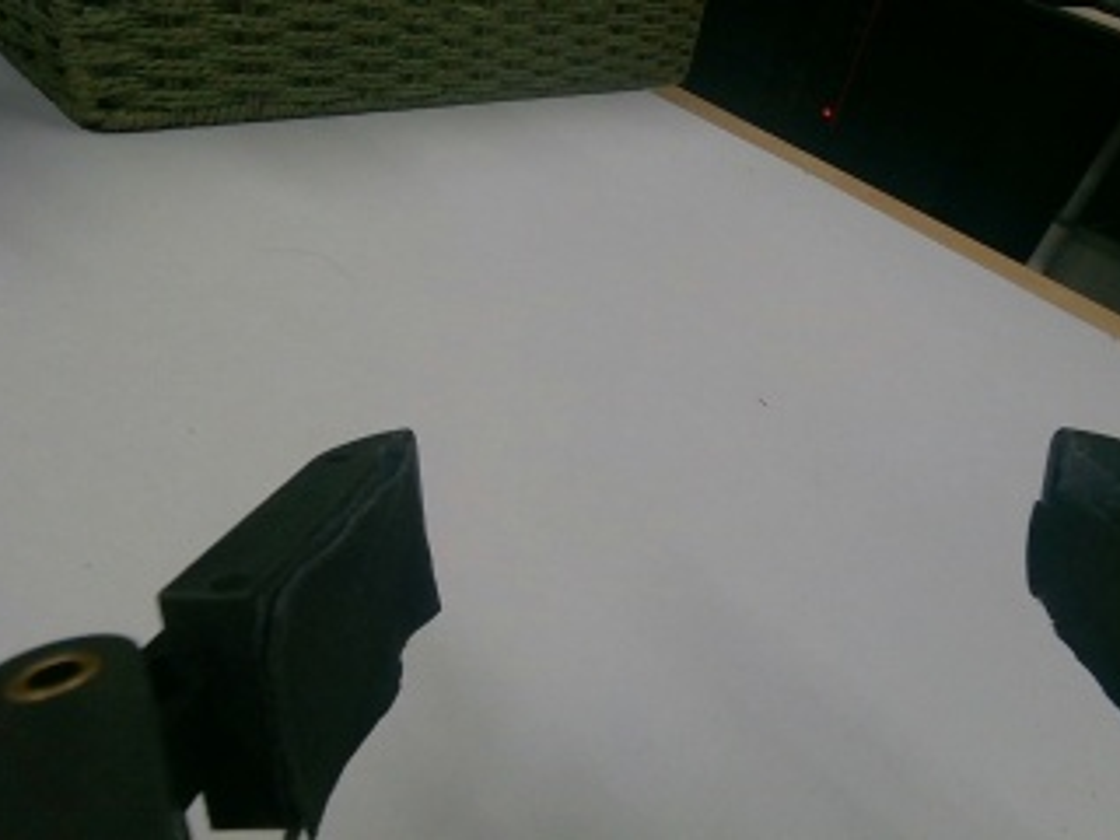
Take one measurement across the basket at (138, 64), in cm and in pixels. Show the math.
Physical size ≈ 37.3 cm
Opposite edges: (15, 64), (687, 64)
Size in the image = 687 − 15 = 672 px
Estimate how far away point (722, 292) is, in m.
0.33
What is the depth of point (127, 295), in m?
0.23
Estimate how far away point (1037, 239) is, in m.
1.57
